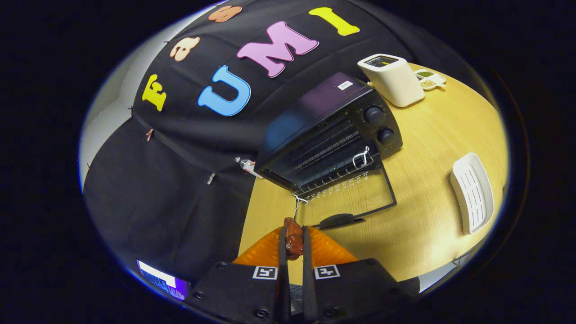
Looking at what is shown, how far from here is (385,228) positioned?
0.222 metres

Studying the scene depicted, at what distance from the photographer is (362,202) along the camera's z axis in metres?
0.296

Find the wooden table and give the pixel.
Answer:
(432, 193)

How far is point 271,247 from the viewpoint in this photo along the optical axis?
0.093 m

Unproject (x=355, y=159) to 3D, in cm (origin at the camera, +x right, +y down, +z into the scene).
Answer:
(13.7, -2.1, 30.1)

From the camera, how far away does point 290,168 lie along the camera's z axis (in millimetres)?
443

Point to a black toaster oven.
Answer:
(332, 130)

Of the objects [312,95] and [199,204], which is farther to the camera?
[199,204]

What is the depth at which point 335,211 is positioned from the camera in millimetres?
339

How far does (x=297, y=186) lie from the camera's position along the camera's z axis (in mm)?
425

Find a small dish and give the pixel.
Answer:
(429, 79)

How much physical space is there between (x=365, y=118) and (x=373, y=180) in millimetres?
167

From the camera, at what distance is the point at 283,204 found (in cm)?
51.4

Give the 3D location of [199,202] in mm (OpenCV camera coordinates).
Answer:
(-664, 278, 870)

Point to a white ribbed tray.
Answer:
(473, 193)

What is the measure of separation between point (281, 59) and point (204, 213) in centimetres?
119.5

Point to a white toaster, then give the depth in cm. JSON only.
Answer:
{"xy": [393, 79], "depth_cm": 24.1}

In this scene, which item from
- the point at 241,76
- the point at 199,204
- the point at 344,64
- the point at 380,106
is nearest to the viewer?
the point at 380,106

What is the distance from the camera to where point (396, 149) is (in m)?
0.269

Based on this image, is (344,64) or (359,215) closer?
(359,215)

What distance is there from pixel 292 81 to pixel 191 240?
1.299 metres

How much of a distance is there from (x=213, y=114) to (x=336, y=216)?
0.919 m
